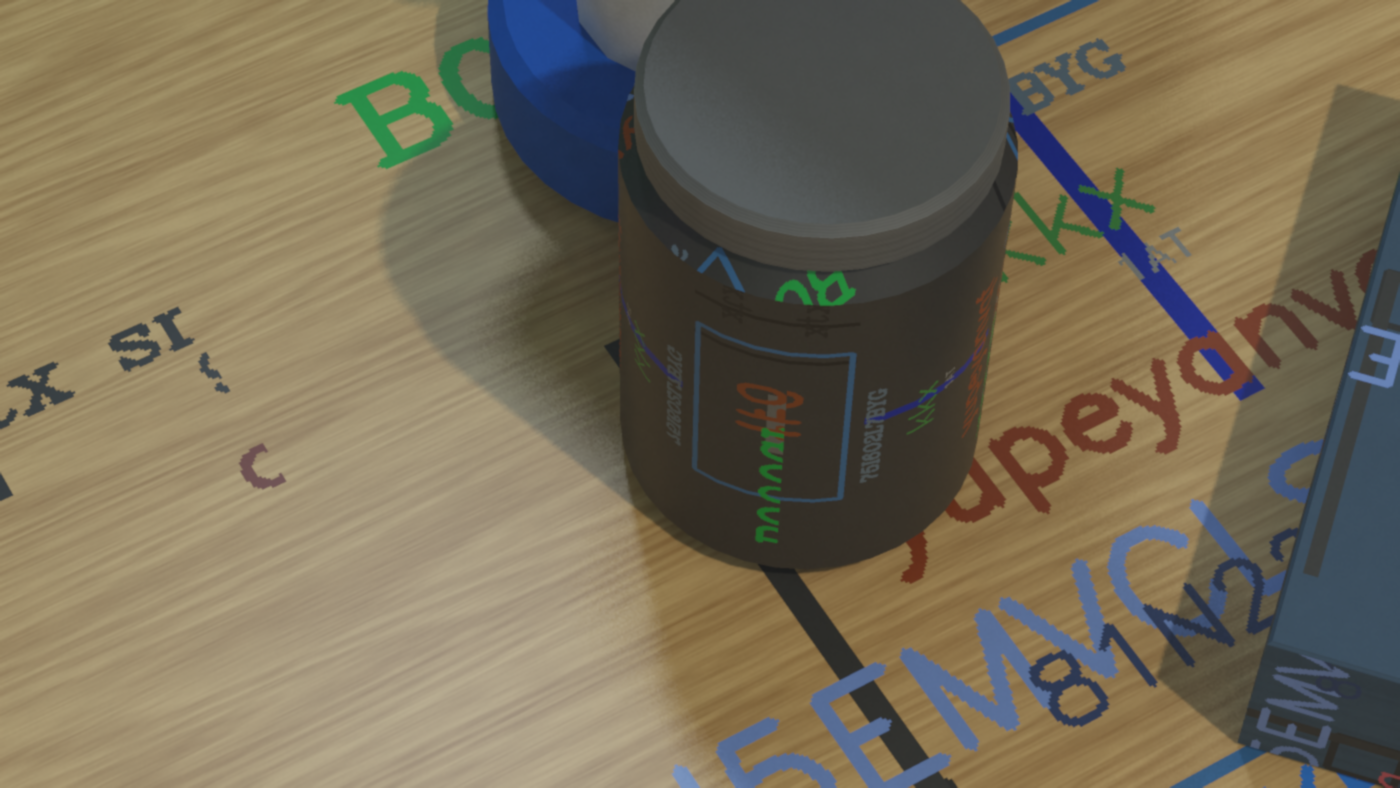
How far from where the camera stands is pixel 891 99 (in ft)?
2.22

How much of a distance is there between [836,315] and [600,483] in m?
0.12

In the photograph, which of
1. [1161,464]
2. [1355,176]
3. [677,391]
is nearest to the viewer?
[677,391]

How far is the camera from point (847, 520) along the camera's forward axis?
2.422ft

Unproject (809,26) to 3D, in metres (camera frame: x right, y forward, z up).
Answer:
(0.023, 0.687, 0.077)

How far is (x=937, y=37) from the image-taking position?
68.6 cm

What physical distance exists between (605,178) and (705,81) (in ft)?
0.41

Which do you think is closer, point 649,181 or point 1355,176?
point 649,181

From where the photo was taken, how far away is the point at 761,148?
66.8 cm

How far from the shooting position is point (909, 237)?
66.4cm

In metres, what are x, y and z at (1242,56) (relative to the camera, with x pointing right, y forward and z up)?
(0.140, 0.852, 0.087)

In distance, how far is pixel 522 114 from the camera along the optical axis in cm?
80.8

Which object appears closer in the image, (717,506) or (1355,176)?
(717,506)

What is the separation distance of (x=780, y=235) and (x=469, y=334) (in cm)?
15.7

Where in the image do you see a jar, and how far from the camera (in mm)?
[810,268], 666 mm

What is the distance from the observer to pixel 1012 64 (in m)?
0.85

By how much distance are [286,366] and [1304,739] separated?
25.6 cm

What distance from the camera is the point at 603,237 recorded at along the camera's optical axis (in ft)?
2.67
